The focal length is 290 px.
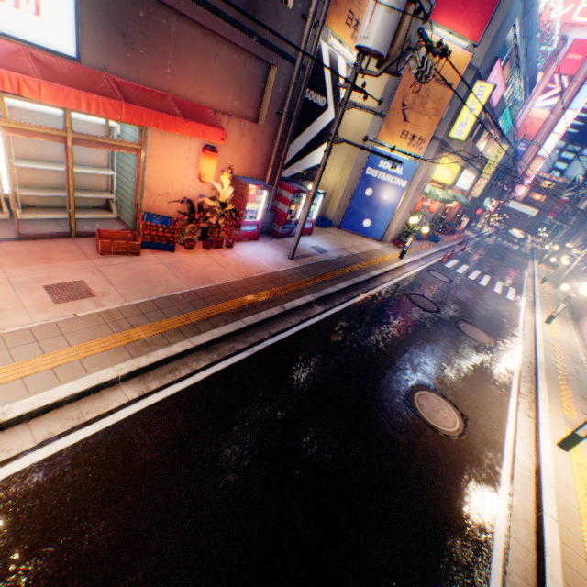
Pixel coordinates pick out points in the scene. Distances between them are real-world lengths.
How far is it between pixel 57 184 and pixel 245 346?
7.00m

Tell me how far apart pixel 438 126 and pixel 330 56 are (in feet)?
24.3

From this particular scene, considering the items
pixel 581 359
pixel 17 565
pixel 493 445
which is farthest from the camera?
pixel 581 359

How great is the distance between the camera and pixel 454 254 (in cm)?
2227

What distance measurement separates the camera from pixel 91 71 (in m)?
5.75

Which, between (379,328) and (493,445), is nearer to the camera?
(493,445)

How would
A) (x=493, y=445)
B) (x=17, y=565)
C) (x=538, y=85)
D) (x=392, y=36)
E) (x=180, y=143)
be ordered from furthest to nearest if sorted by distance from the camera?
(x=538, y=85)
(x=180, y=143)
(x=392, y=36)
(x=493, y=445)
(x=17, y=565)

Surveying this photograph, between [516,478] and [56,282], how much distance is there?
392 inches

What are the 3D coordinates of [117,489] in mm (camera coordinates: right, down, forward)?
(-2151, 2398, 3594)

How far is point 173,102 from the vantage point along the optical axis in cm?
695

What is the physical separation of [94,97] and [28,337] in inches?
174

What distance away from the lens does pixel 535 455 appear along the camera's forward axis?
20.9 ft

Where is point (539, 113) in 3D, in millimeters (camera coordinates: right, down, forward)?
(39095, -28611, 46594)

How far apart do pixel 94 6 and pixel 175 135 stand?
2606mm

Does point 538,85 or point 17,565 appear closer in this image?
point 17,565

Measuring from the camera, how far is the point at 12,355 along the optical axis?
14.3 ft

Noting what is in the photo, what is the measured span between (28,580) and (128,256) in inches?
248

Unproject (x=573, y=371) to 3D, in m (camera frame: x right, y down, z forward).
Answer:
(9.93, 2.78, 10.41)

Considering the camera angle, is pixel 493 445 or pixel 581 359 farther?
pixel 581 359

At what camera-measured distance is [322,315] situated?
861cm

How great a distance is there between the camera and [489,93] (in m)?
13.8

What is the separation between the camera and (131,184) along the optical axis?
8.38m

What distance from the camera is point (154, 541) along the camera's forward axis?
10.8 ft
